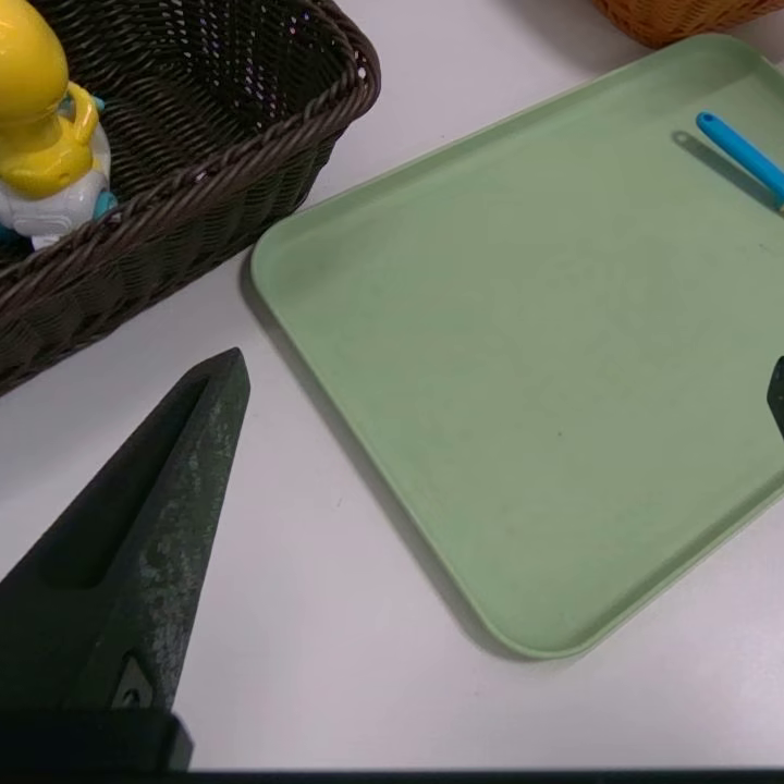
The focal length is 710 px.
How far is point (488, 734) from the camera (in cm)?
29.5
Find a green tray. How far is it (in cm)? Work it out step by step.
Location: (547, 297)
Edges: (488, 128), (779, 493)
Size in pixels = sqrt((779 - 488)**2 + (493 - 128)**2) = 467 px
True size ~ 27.2 cm
Depth = focal length * true size / size in pixels = 710 * 27.2 / 467 = 41.4 cm
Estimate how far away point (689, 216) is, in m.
0.425
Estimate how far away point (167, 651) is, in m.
0.086
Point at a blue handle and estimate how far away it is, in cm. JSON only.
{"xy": [717, 129], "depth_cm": 43.3}
